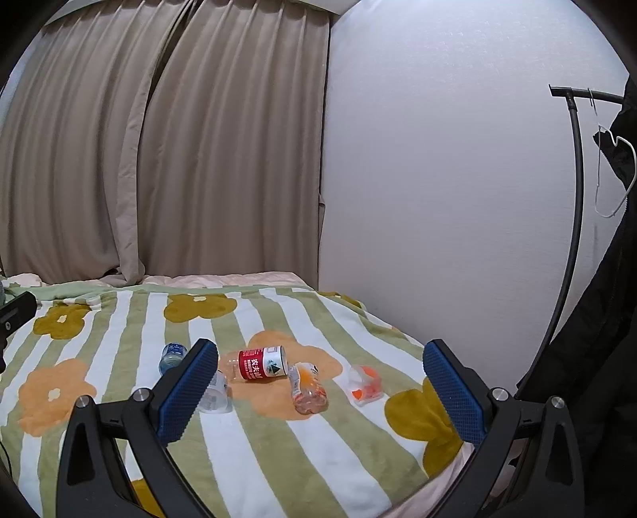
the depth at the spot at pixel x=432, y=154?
67.4 cm
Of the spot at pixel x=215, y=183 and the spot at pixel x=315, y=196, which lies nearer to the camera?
The spot at pixel x=215, y=183
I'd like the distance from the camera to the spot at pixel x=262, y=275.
118.4 cm
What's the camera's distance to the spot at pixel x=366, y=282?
100.9 cm
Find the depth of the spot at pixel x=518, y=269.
46.2 cm
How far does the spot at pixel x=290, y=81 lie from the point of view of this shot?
111.4 cm
